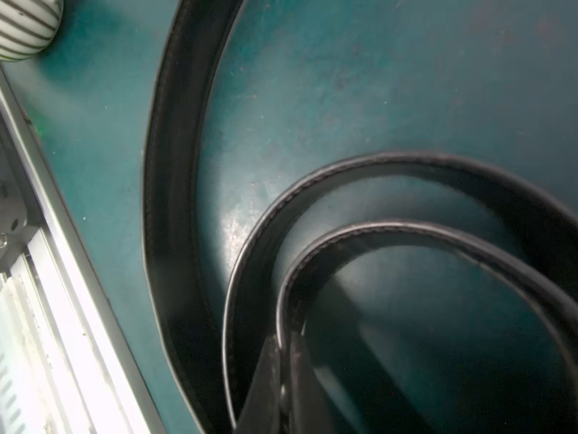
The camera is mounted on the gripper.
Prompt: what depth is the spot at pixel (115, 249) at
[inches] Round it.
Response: Approximately 7 in

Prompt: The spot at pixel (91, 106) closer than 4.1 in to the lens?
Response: No

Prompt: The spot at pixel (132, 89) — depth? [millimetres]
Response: Approximately 172 mm

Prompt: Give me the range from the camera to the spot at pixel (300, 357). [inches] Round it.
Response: Approximately 3 in

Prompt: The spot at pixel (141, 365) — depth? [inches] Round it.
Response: Approximately 6 in

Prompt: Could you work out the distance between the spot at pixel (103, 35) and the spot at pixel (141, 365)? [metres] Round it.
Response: Approximately 0.24 m

